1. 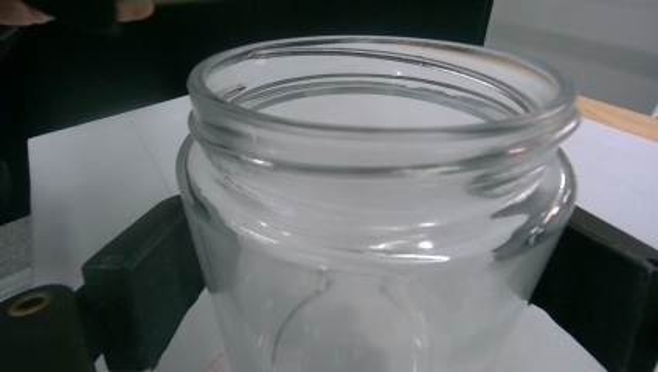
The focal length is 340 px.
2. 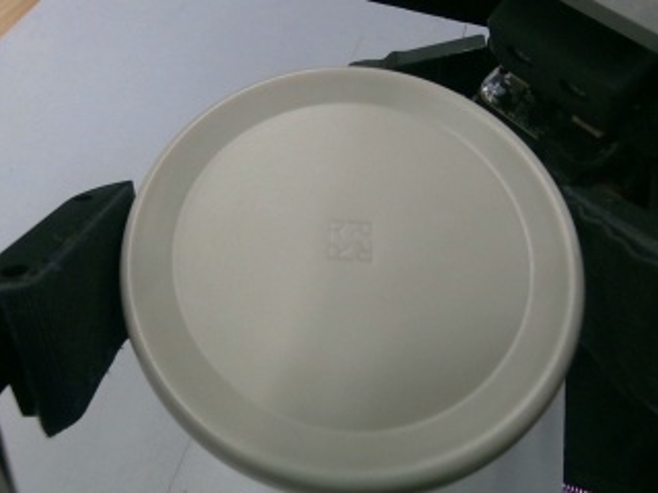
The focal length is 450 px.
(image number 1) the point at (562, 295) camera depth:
77 mm
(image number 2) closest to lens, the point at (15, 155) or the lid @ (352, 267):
the lid @ (352, 267)
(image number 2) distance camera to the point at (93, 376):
75 mm
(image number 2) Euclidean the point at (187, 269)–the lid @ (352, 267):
30 mm
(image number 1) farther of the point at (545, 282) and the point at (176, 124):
the point at (176, 124)
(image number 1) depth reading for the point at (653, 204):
262 mm
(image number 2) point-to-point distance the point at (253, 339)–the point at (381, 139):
47 mm
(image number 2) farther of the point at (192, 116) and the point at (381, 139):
the point at (192, 116)
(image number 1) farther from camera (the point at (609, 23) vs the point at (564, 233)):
the point at (609, 23)
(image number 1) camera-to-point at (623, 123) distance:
369 mm
